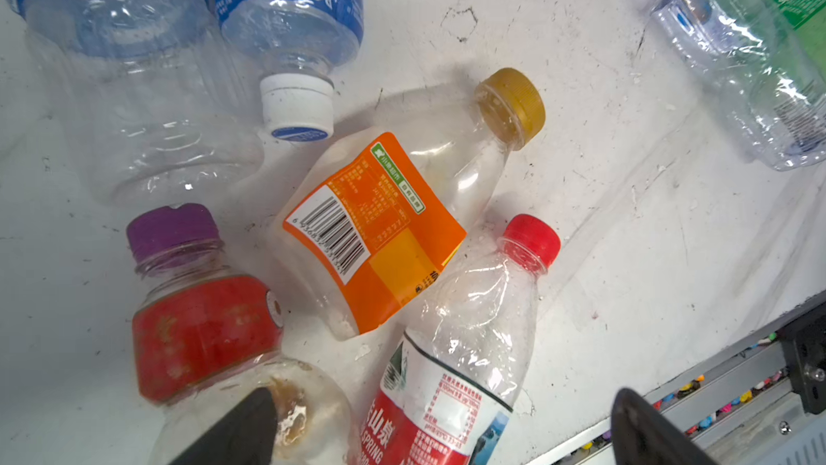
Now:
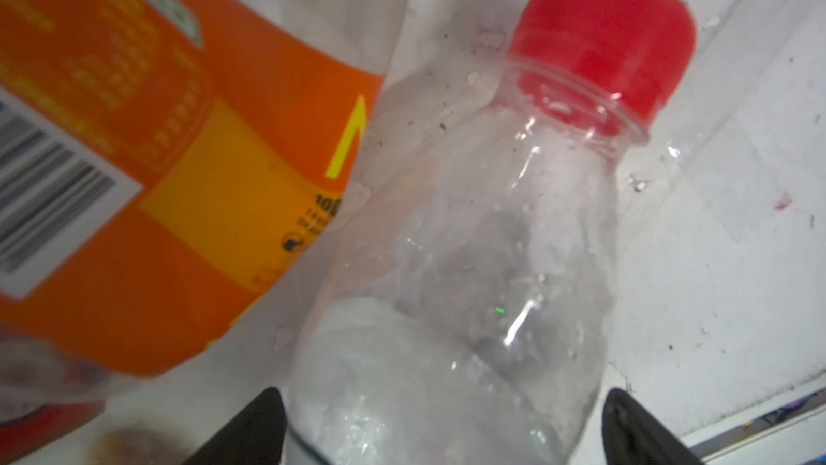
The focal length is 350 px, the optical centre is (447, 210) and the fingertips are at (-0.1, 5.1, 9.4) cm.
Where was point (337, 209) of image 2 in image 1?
[436, 278]
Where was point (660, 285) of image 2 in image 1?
[548, 347]
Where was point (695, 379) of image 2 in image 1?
[562, 406]
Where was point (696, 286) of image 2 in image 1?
[563, 351]
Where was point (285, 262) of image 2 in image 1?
[413, 296]
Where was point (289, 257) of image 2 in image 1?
[415, 294]
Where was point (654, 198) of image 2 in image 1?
[546, 304]
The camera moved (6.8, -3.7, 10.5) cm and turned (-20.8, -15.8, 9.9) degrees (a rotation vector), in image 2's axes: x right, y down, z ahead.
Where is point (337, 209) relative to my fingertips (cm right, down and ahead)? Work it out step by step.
Same point in image 1: (436, 278)
Lens distortion: small
With the camera's turn undone = (436, 278) rotated by (20.8, 15.8, -9.9) degrees = (536, 142)
Parallax in x = 536 - 337 = 199 px
Pixels from centre = 536 - 447 = 89 px
Depth = (focal length × move right - pixels from centre × move ahead) / parallax = (350 × 6.8 - 89 × 10.5) / 199 = (2380 - 934.5) / 199 = 1445.5 / 199 = 7.3 cm
Right of the camera = (x - centre x) × depth / focal length = (337 - 447) × 7.3 / 350 = -2.3 cm
Down from the camera = (y - centre y) × depth / focal length = (209 - 210) × 7.3 / 350 = 0.0 cm
From the fingertips = (right, down, depth) - fingertips = (-2.3, 0.0, 7.3) - (-0.1, 5.1, 9.4) = (-2.2, -5.1, -2.1) cm
Would closing now pinch that exact spot? no
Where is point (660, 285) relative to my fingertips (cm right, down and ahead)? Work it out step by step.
Same point in image 1: (548, 347)
Lens distortion: small, but non-square pixels can throw off triangulation
Depth by eye ≈ 10.9 cm
Right of the camera = (x - centre x) × depth / focal length = (660 - 447) × 10.9 / 350 = 6.6 cm
Down from the camera = (y - centre y) × depth / focal length = (285 - 210) × 10.9 / 350 = 2.3 cm
From the fingertips = (right, down, depth) - fingertips = (6.6, 2.3, 10.9) - (-0.1, 5.1, 9.4) = (6.7, -2.8, 1.5) cm
Would closing now pinch that exact spot? no
